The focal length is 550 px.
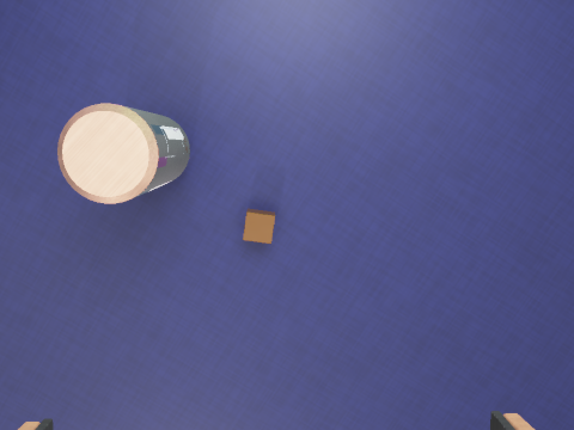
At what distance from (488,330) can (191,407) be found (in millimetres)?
249

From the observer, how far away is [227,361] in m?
0.45

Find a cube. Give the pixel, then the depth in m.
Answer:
(258,226), 0.409 m

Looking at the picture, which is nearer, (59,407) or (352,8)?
(352,8)

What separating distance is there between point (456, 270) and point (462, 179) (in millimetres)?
73

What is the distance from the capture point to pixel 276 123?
0.42 m

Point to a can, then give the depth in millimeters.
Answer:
(120,152), 287 millimeters

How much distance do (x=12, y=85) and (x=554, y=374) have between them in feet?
1.59

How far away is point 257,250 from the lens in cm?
43.3

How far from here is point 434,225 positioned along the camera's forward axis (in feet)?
1.43

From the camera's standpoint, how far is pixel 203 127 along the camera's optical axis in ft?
1.37

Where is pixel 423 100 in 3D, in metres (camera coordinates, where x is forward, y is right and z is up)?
(0.423, 0.105, 0.087)

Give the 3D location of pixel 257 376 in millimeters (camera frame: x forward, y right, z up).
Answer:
(447, -24, -132)

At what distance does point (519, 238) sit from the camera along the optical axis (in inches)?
17.34

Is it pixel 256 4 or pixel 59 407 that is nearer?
pixel 256 4

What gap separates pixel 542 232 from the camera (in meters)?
0.44

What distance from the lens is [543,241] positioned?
442mm

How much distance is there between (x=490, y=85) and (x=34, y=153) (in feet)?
1.15
